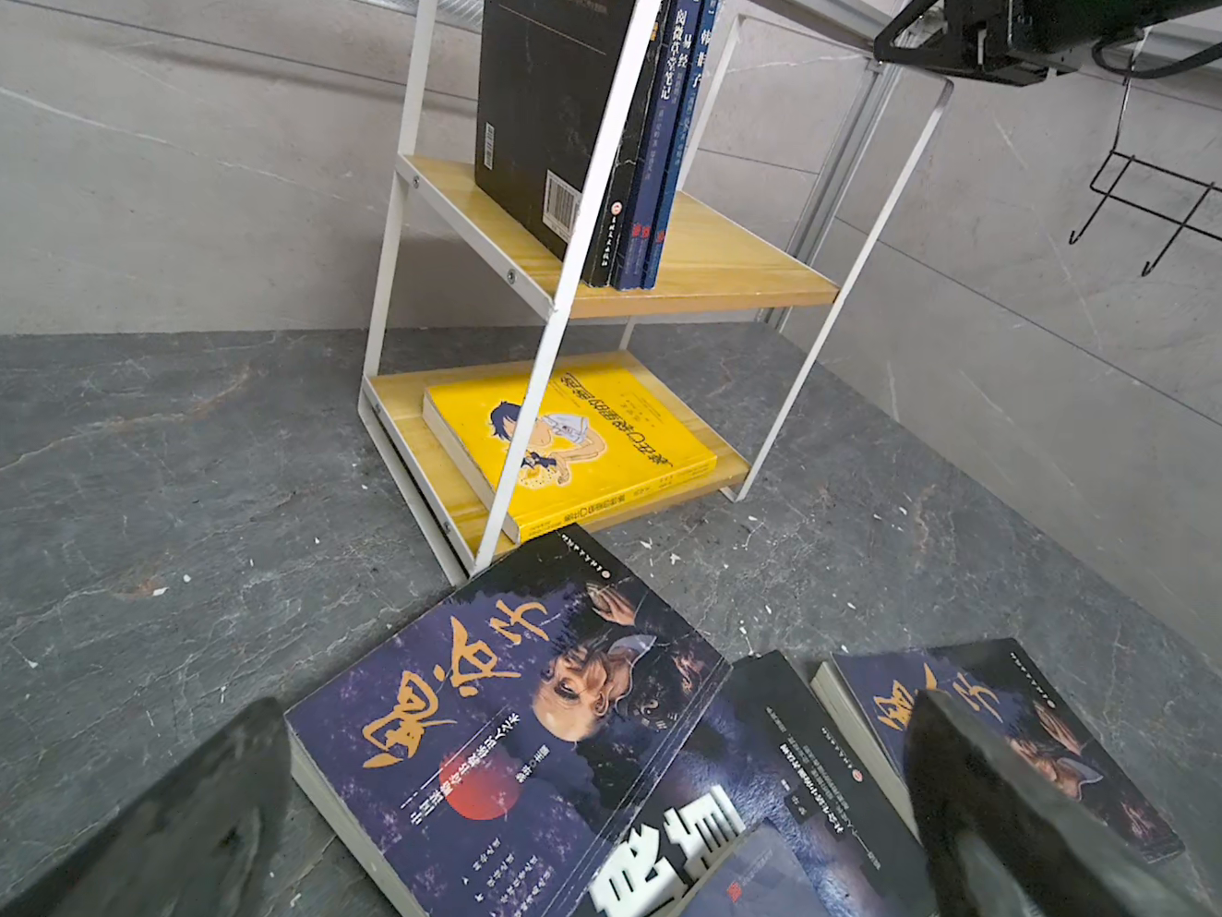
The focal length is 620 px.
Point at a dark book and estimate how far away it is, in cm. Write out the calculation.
Pixel: (492, 741)
Opposite edges: (369, 873), (685, 623)
Apparent size = sqrt((685 - 369)^2 + (873 - 623)^2) = 403 px
Actual size: about 21.0 cm
Distance = focal length * actual size / apparent size = 620 * 21.0 / 403 = 32.3 cm
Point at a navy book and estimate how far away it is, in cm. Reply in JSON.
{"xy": [633, 240], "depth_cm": 32.7}
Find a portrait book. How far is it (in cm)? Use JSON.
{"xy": [868, 686], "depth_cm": 42.4}
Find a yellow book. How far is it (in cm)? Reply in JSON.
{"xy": [609, 448], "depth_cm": 50.2}
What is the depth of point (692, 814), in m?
0.326
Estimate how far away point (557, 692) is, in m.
0.343
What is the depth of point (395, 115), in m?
0.569
